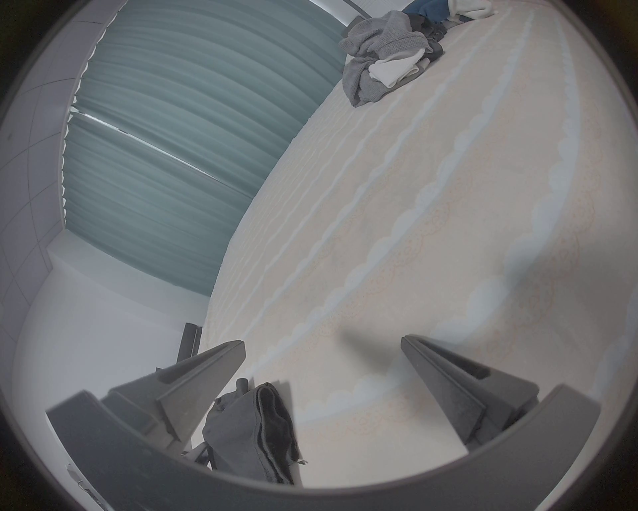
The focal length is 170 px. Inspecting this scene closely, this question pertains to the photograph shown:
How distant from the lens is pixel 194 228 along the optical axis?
1545 millimetres

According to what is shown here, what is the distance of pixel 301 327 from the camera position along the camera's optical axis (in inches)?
6.58

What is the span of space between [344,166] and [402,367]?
0.25 meters

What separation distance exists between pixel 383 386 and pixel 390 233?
0.11 metres

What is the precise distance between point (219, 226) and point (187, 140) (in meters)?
0.87

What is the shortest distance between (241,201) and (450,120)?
167.8 centimetres

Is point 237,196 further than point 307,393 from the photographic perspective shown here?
Yes

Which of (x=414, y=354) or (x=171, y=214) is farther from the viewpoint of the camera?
(x=171, y=214)

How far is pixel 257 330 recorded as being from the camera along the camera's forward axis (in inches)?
9.75

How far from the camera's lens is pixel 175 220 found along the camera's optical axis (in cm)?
143.6

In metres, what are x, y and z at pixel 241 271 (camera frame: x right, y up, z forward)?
(-0.233, -0.046, 0.496)

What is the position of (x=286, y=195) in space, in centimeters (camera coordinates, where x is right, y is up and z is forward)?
(-8.3, 15.7, 42.9)

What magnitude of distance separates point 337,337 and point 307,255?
11.3 cm

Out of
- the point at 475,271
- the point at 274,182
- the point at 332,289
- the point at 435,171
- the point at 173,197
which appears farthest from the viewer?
the point at 173,197

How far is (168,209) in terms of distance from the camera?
1.35 metres

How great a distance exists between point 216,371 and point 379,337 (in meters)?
0.09

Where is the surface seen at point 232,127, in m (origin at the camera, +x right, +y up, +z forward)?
(-0.686, 1.022, 1.086)

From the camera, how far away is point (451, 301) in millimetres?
76

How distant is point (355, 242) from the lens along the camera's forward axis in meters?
0.16

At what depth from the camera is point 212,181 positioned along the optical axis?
1.32 meters

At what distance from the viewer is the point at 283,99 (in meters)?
1.04

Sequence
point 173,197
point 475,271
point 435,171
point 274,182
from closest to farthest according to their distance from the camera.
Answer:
point 475,271 < point 435,171 < point 274,182 < point 173,197

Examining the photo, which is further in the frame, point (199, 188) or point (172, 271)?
point (172, 271)
